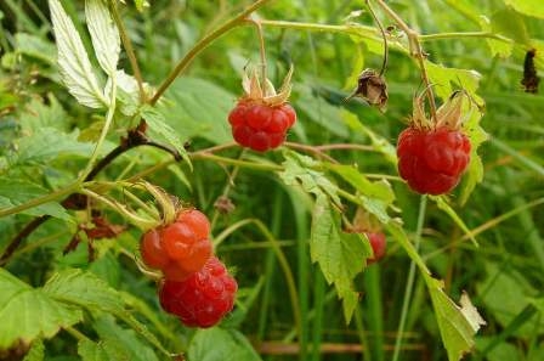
Ranking the green leaf near (336, 252) and the green plant stem near (102, 134) by depth, the farther comes out as the green leaf.
Ranking the raspberry cluster near (190, 270) and the dried calyx near (442, 113) by depth, the farther comes out as the dried calyx.
The green leaf near (336, 252) and the raspberry cluster near (190, 270) sit about 5 cm from each other.
The scene depth at the red raspberry near (200, 295) is 24 cm.
